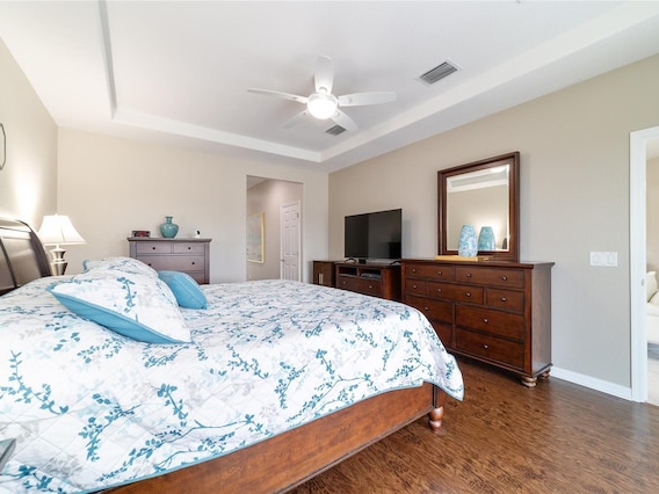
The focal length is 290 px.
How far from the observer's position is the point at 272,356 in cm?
122

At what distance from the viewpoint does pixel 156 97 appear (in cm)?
313

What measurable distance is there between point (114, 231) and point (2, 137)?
2.04 m

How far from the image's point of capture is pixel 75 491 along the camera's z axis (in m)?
0.87

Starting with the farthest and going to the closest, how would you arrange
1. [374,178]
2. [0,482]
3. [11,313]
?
[374,178], [11,313], [0,482]

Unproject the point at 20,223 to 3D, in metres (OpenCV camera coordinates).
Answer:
(-2.28, -0.17, 2.16)

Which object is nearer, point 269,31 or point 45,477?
point 45,477

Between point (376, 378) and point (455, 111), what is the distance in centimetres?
288

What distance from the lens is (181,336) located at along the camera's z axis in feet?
3.88

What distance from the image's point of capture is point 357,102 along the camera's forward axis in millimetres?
2569

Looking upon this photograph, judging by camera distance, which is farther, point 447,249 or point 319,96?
point 447,249

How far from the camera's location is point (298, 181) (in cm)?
540

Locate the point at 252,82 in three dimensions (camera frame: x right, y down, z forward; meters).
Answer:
(-0.76, -1.62, 2.88)

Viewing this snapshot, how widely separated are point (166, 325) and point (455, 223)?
3.19 m

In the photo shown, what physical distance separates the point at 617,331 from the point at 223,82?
412 centimetres

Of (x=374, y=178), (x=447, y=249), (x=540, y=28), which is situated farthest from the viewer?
(x=374, y=178)

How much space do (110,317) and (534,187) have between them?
3.42 meters

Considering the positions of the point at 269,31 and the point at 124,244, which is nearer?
the point at 269,31

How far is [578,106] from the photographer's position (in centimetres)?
254

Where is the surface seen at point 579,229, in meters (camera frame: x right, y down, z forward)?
(2.20, -0.16, 2.54)

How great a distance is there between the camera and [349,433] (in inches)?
57.6

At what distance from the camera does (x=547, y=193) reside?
8.99 feet

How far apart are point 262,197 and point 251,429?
6666mm
